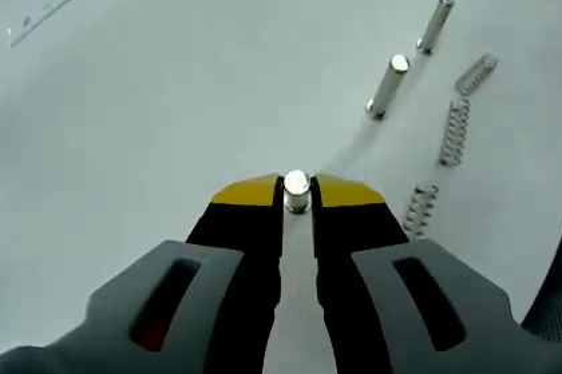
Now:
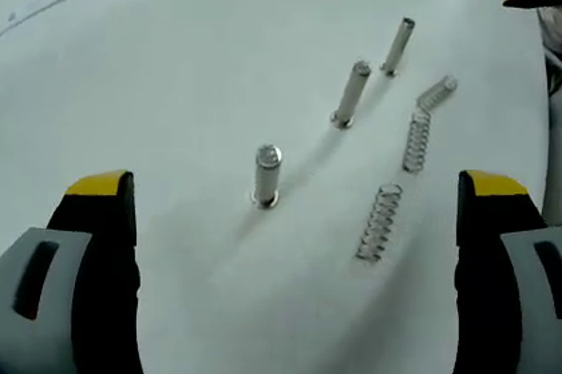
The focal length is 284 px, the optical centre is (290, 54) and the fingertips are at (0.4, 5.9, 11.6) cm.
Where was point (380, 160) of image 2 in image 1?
[417, 155]
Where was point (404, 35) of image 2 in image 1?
[442, 14]
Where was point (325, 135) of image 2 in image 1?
[360, 129]
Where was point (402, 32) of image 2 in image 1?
[439, 11]
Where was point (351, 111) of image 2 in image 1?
[387, 103]
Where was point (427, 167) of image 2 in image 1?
[464, 161]
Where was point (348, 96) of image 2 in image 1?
[384, 90]
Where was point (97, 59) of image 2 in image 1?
[117, 57]
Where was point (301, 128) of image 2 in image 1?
[336, 122]
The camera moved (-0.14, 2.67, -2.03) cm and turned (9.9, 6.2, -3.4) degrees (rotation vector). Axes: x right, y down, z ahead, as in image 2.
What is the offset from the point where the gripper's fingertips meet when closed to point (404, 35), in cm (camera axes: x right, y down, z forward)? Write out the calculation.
In image 1: (442, 14)
Lens distortion: noticeable, but triangulation still works here
Without the rotation = (442, 14) rotated by (-9.9, -6.2, 3.4) degrees = (404, 72)
Disparity in y = 72 - 35 = 37 px
Pixels from centre = 72 - 54 = 18 px
Depth = (focal length * move down - pixels from centre * move ahead) / disparity = (284 * 2.67 - 18 * (-2.03)) / 37 = (758.28 - (-36.54)) / 37 = 794.82 / 37 = 21.5 cm
Right of the camera ≈ 9.1 cm
Down from the camera ≈ -1.5 cm
From the fingertips = (right, down, depth) - fingertips = (9.1, -1.5, 21.5) - (0.4, 5.9, 11.6) = (8.7, -7.4, 9.9) cm
Between the fingers? no
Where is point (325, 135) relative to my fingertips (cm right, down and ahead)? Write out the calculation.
In image 1: (360, 129)
Lens distortion: small
Without the rotation = (360, 129) rotated by (-9.9, -6.2, 3.4) degrees = (325, 186)
Disparity in y = 186 - 135 = 51 px
Pixels from centre = 186 - 54 = 132 px
Depth = (focal length * move down - pixels from centre * move ahead) / disparity = (284 * 2.67 - 132 * (-2.03)) / 51 = (758.28 - (-267.96)) / 51 = 1026.24 / 51 = 20.1 cm
Right of the camera ≈ 2.6 cm
Down from the camera ≈ 6.0 cm
From the fingertips = (right, down, depth) - fingertips = (2.6, 6.0, 20.1) - (0.4, 5.9, 11.6) = (2.2, 0.1, 8.5) cm
Between the fingers? no
